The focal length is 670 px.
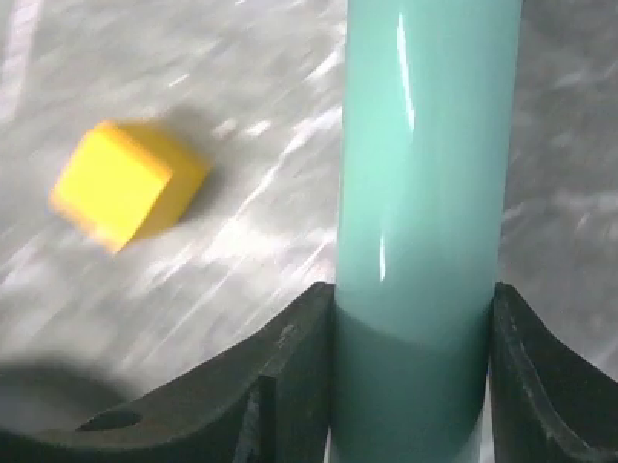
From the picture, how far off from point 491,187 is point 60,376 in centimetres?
17.0

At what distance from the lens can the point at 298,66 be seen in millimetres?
192

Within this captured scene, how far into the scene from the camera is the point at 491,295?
12.8 cm

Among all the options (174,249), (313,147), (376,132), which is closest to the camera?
(376,132)

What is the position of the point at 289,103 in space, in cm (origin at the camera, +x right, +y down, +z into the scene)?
(-0.5, -3.7, 19.5)

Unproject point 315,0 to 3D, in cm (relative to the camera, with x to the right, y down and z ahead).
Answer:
(0.2, -6.4, 18.7)

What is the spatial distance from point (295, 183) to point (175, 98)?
0.043 metres

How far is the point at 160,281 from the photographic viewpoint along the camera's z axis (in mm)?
222

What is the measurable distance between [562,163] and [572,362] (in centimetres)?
9.8

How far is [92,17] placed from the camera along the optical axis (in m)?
0.209

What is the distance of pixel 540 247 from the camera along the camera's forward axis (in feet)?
0.594

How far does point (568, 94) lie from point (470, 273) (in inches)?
3.00

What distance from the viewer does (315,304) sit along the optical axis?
0.125 meters

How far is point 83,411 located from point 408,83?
0.163 meters

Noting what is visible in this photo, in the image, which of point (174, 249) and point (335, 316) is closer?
point (335, 316)

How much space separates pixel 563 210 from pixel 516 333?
85 mm

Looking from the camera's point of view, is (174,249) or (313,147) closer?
(313,147)

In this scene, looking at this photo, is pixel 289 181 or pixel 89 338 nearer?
pixel 289 181

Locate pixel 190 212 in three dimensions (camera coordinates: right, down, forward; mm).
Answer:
(-35, -6, 213)

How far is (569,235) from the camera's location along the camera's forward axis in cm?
17.7

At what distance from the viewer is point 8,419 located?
231 mm

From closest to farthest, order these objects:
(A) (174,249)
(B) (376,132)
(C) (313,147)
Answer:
(B) (376,132), (C) (313,147), (A) (174,249)

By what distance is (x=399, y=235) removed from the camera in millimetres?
120
